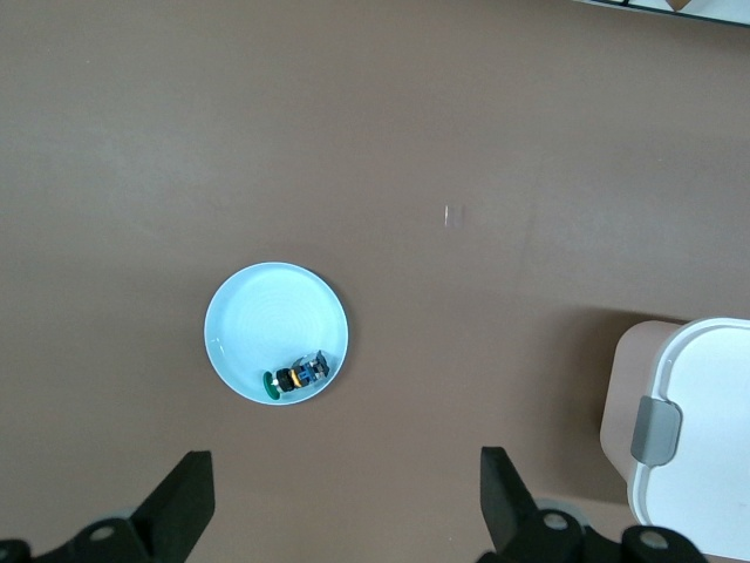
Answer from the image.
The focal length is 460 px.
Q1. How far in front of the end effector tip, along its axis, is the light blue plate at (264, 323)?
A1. About 0.425 m along the axis.

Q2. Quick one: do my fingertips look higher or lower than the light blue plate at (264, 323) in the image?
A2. The fingertips are lower in the image.

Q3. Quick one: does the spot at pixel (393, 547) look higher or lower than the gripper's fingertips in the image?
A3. In the image, the spot at pixel (393, 547) appears lower than the gripper's fingertips.

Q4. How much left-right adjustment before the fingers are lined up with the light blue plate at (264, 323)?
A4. It comes to 0.139 m left.

